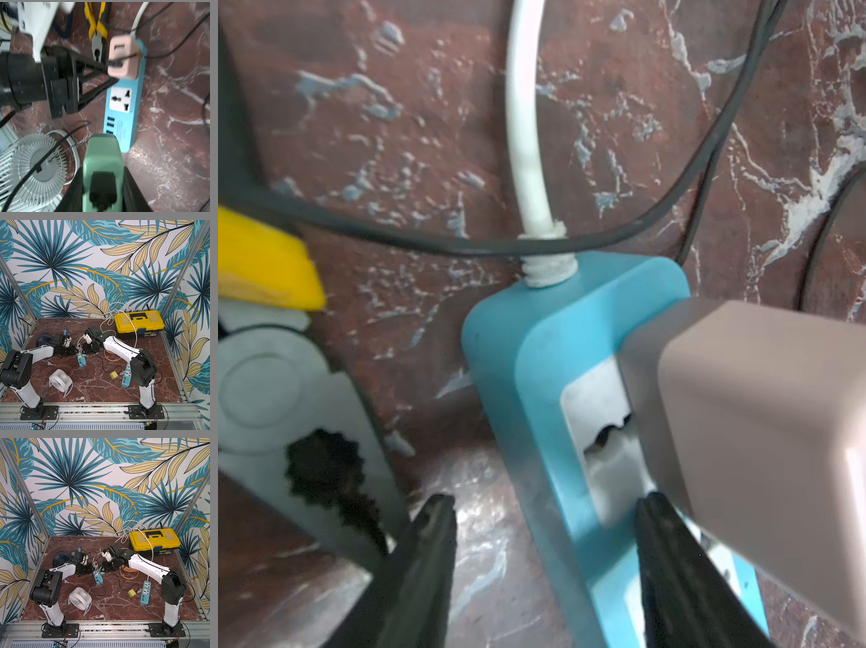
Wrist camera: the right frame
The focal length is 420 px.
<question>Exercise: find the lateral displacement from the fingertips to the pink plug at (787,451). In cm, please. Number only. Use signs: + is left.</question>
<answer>-3.5</answer>
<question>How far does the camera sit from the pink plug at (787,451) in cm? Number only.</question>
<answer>5.9</answer>
